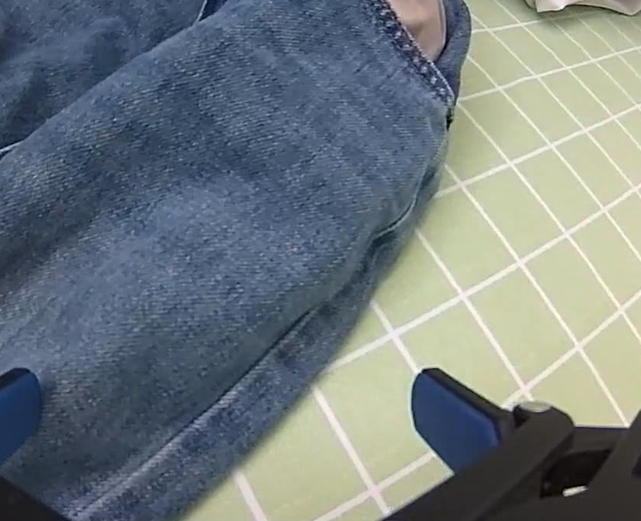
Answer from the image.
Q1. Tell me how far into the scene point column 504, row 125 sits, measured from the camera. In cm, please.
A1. Approx. 31.3 cm

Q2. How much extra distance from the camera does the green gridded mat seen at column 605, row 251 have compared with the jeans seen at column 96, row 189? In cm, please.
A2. Approx. 10.2 cm

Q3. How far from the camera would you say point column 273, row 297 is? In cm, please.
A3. Approx. 18.1 cm

